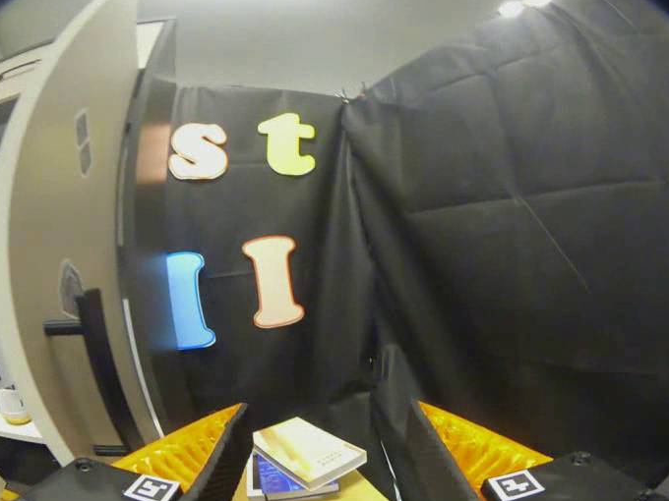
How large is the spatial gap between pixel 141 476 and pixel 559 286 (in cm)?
63.8

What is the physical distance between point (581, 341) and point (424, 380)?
1.650ft

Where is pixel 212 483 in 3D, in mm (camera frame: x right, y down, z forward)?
(-40, 86, 68)

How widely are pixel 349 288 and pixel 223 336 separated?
1.419ft

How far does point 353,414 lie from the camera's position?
2.985 feet

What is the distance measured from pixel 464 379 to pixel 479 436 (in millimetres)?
691

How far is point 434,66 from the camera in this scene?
717mm

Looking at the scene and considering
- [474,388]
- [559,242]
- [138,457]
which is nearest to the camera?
[138,457]

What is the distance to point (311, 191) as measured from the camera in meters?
1.026

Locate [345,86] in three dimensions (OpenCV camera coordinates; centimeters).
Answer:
(5.4, -81.7, 119.0)

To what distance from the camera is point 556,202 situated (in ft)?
1.566

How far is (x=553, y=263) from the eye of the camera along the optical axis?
19.12 inches

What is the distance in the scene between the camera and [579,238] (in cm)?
43.8

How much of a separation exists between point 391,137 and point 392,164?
0.361 feet

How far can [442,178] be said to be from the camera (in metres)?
0.712

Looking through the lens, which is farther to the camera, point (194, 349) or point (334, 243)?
point (334, 243)

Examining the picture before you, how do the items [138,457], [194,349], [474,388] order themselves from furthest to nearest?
[194,349] → [474,388] → [138,457]

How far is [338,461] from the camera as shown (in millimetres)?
505

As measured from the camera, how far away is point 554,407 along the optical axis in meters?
0.442

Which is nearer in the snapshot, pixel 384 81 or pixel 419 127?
pixel 419 127

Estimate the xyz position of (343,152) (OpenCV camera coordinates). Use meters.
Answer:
(0.036, -0.413, 1.103)

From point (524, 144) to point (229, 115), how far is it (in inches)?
34.79

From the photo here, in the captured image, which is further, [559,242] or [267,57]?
[267,57]
